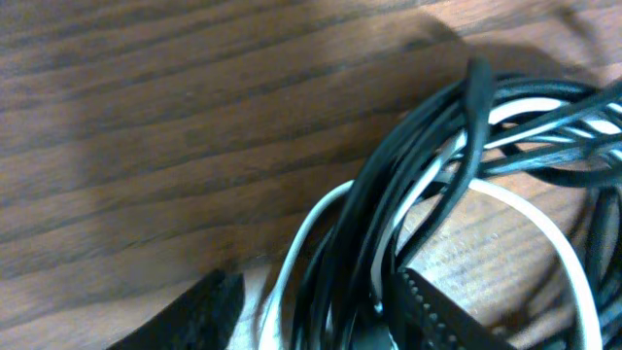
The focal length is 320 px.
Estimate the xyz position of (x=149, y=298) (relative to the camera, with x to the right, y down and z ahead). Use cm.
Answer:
(-5.1, 3.8, 9.7)

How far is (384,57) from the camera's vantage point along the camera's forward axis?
9.5 cm

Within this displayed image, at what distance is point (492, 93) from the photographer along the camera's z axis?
77 millimetres

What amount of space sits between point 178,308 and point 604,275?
0.470ft

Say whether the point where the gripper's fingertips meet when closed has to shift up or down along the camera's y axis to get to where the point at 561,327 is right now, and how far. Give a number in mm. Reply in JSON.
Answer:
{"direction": "down", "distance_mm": 26}

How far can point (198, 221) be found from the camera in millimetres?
95

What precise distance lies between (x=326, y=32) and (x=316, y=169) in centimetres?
4.0

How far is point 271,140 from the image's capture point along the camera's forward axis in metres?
0.09

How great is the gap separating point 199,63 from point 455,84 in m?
0.07

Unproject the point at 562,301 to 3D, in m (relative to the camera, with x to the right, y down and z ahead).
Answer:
(0.097, 0.049, 0.122)

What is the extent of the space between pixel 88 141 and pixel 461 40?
0.372 ft

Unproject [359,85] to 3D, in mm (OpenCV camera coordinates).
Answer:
(14, -27, 95)

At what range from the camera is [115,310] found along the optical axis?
9.6 centimetres

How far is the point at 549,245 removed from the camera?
0.12 m

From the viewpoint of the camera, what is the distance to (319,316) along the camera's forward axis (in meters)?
0.09

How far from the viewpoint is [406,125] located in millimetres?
85

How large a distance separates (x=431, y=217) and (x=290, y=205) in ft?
0.14

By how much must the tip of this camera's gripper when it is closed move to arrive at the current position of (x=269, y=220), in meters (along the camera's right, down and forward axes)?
(-0.013, -0.020, 0.003)

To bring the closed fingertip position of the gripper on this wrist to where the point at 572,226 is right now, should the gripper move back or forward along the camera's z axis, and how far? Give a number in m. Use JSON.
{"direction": "forward", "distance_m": 0.021}

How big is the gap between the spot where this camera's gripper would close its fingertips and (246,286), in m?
0.02

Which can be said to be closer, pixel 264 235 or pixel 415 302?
pixel 415 302

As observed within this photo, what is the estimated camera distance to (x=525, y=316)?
120mm
